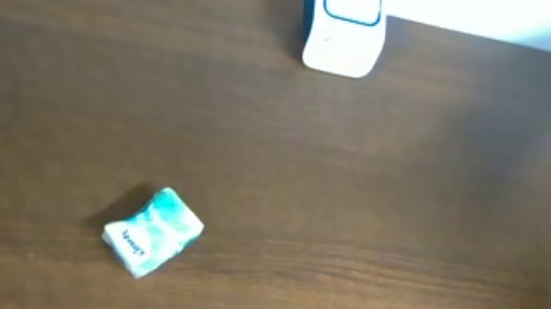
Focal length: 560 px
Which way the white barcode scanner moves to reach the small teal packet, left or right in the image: left.
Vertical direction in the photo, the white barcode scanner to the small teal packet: down.
